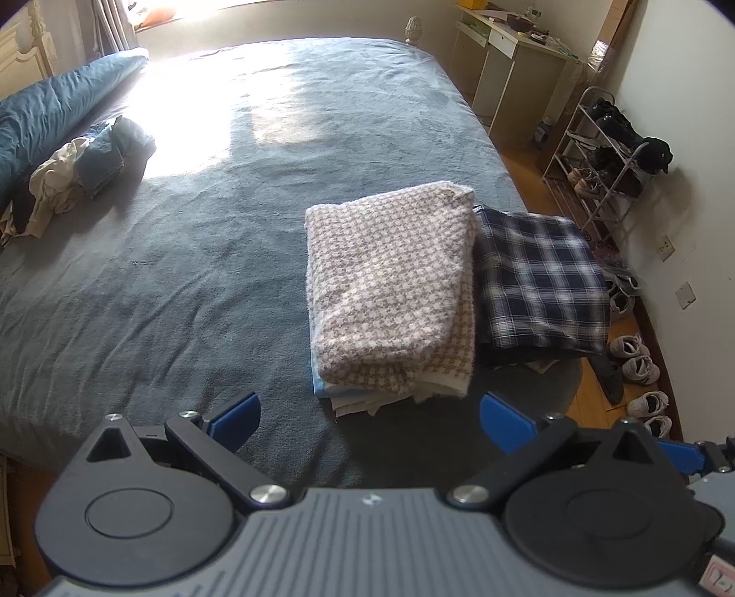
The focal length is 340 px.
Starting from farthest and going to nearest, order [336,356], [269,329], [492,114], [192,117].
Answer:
[492,114], [192,117], [269,329], [336,356]

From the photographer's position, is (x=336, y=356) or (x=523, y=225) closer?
(x=336, y=356)

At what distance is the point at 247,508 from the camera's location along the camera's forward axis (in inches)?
2.40

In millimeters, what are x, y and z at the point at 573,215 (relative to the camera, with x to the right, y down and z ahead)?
(940, -468, 1358)

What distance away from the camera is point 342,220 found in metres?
0.473

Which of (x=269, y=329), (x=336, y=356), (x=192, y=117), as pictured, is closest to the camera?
(x=336, y=356)

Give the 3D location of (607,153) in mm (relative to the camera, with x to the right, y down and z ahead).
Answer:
(953, -659, 1033)

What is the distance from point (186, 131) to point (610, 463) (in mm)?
1070

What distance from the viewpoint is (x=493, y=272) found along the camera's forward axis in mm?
464

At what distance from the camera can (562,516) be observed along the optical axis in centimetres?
4.9

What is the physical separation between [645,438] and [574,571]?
0.188 feet

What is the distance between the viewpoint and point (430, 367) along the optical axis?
39.7 cm

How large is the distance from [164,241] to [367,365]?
1.623 feet

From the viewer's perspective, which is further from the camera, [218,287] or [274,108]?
[274,108]

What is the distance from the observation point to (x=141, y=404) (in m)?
0.426

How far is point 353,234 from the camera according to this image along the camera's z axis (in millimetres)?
452

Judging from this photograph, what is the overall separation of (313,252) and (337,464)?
28.3cm

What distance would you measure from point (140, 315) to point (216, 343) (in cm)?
16.8

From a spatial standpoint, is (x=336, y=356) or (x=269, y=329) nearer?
(x=336, y=356)

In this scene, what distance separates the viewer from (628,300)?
111.2 cm

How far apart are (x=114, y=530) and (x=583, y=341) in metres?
0.538

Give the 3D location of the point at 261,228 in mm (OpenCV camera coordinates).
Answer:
(-203, -162, 600)

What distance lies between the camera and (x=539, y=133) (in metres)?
1.570
